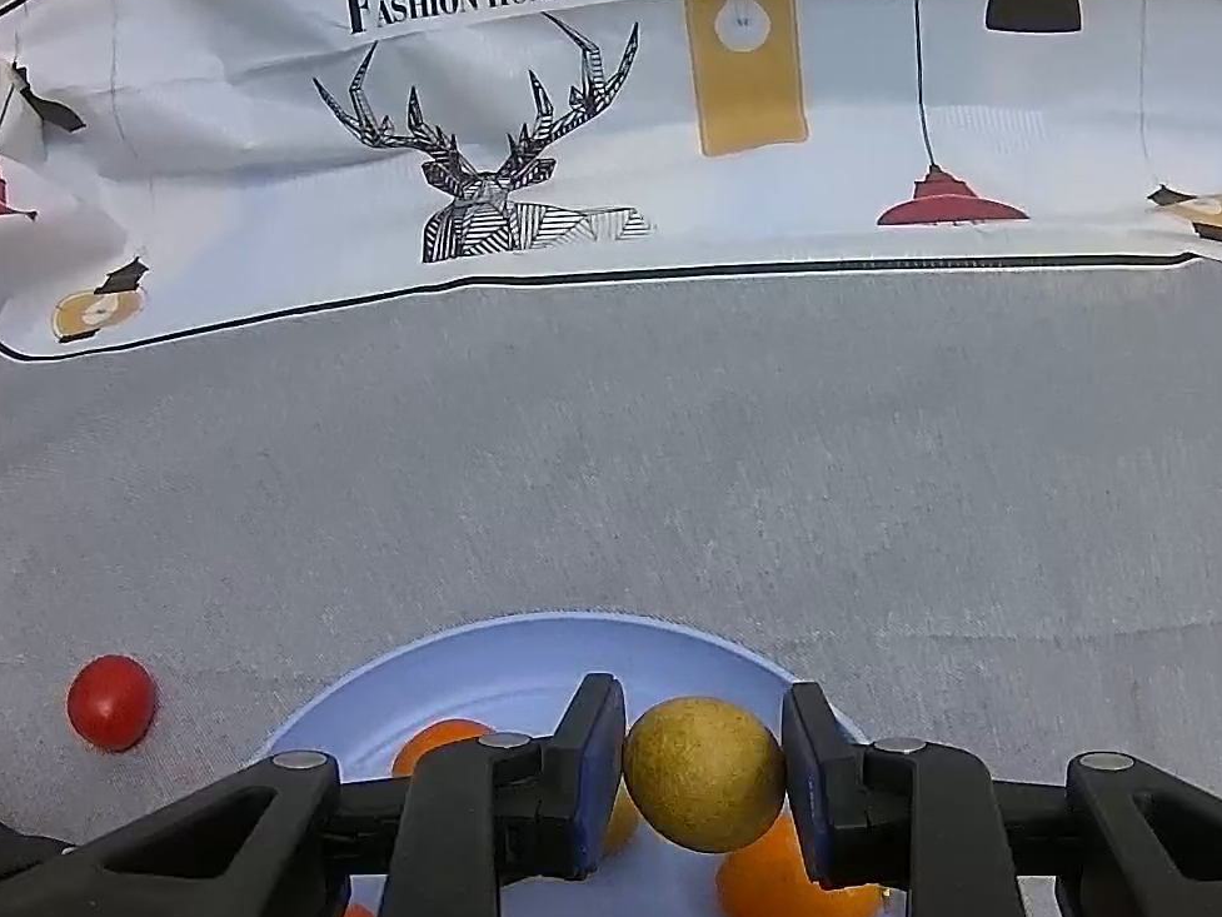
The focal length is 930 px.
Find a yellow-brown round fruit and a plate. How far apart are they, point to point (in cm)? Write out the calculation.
Yellow-brown round fruit: at (703, 770), depth ≈ 12.7 cm
Plate: at (509, 673), depth ≈ 27.4 cm
Difference across the image ≈ 6.2 cm
Depth difference = 27.4 - 12.7 = 14.7 cm
Straight-line distance = √(difference across the image² + depth difference²) = √(6.2² + 14.7²) = 16.0 cm
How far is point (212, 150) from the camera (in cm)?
49.0
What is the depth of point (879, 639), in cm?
29.0
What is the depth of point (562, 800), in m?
0.10
